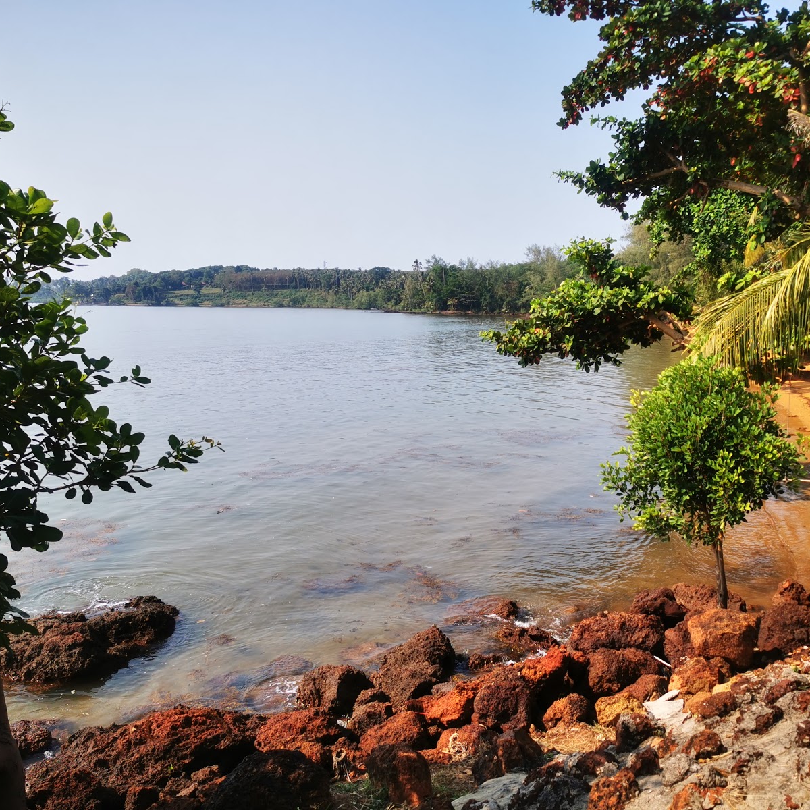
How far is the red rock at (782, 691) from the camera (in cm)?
623.8
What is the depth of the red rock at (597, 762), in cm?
567.6
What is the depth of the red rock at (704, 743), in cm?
545.7
